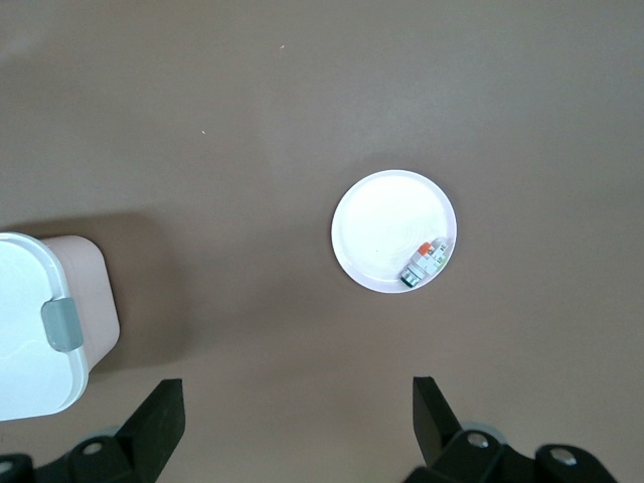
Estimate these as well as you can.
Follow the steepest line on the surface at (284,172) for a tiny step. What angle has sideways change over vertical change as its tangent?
90°.

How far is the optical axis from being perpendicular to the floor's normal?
80°.

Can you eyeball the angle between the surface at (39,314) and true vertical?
87°.

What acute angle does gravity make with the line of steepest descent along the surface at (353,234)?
88°.

